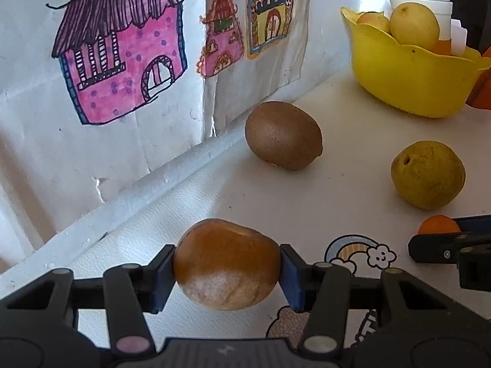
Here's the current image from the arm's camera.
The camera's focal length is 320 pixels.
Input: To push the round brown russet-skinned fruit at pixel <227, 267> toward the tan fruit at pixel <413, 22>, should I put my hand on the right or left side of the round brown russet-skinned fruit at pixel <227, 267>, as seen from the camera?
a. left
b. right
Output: a
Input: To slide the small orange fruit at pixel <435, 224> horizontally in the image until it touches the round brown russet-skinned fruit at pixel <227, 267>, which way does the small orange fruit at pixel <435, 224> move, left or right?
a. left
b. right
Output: a
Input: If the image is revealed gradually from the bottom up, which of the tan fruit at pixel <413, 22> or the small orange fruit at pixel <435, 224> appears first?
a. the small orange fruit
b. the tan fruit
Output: a
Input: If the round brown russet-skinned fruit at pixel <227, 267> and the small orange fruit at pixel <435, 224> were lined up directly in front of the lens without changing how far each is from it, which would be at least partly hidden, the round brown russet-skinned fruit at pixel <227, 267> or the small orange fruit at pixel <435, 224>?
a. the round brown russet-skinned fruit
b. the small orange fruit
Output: b
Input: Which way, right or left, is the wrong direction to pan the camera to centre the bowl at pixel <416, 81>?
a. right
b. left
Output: b
